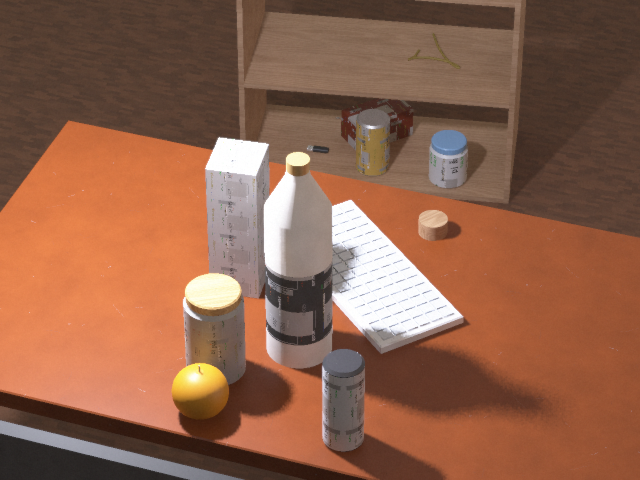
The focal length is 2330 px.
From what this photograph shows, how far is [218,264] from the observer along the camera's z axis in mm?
3176

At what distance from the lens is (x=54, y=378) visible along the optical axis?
10.069 feet

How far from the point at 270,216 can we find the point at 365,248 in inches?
13.02

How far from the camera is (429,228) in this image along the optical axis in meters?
3.286

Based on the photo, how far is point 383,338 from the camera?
310.6cm

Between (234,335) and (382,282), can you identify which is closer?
(234,335)

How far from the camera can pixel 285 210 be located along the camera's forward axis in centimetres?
294.0

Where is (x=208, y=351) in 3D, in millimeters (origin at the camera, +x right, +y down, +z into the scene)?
(-144, 144, 3010)

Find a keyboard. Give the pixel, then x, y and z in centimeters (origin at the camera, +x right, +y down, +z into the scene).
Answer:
[383, 285], at (8.7, 6.2, 319.4)

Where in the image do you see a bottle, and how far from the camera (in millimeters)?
[298, 268], 2980 millimeters

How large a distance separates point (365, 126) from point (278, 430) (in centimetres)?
160.3

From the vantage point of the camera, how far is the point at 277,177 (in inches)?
134.53

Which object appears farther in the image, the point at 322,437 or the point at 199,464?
the point at 199,464

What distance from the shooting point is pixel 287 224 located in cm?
294.2

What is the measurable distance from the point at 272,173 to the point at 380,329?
403 millimetres

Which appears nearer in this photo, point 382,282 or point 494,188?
point 382,282

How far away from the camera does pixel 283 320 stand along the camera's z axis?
9.972 ft

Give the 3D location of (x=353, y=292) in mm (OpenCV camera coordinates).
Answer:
(46, 72, 3182)
